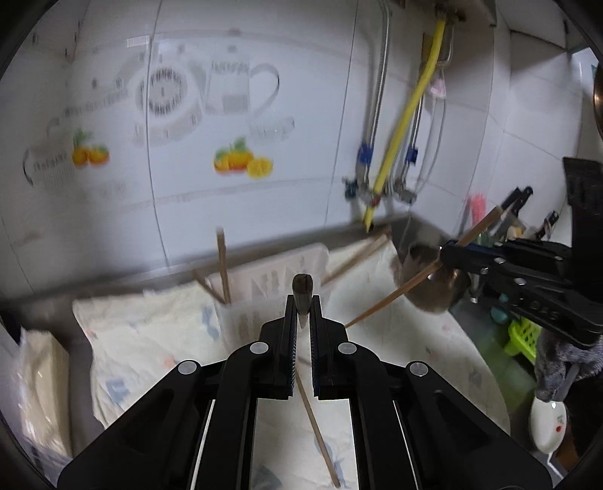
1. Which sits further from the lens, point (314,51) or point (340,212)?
point (340,212)
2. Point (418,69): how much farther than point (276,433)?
0.149 m
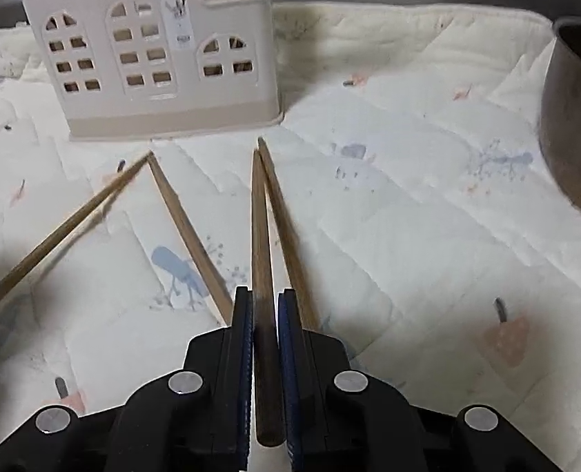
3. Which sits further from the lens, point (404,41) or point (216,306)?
point (404,41)
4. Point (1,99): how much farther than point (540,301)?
0.199 m
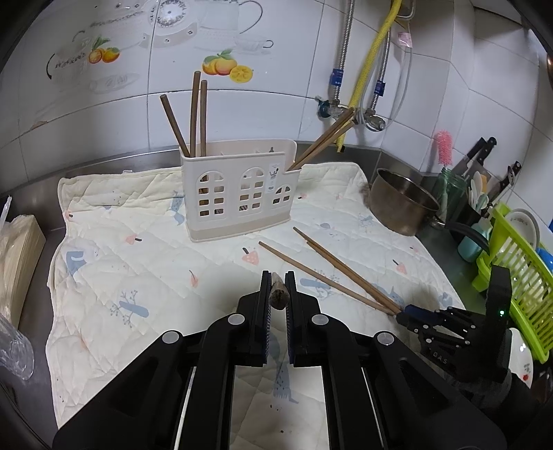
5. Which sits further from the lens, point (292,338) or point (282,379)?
point (282,379)
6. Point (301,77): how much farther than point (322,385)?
0.200 m
